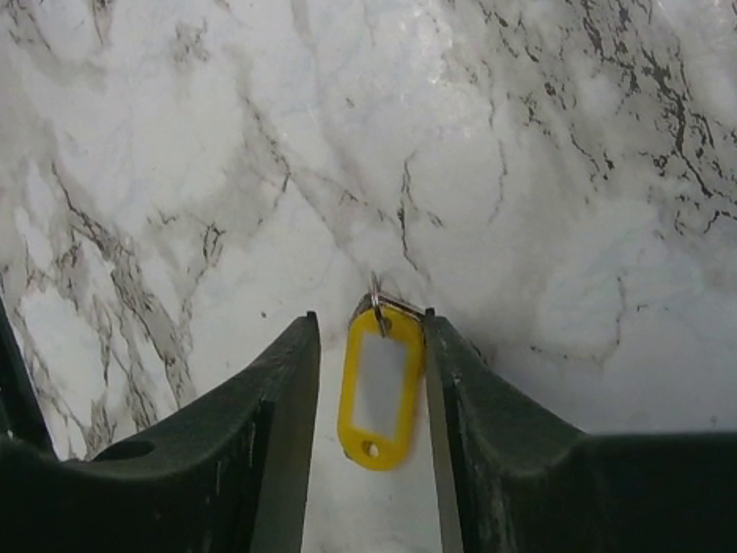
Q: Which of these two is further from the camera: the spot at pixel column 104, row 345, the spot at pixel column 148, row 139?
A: The spot at pixel column 104, row 345.
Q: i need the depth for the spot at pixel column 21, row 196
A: 0.244m.
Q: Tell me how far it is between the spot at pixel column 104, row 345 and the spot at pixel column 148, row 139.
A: 0.082m.
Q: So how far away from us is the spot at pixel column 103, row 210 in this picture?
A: 0.222m.
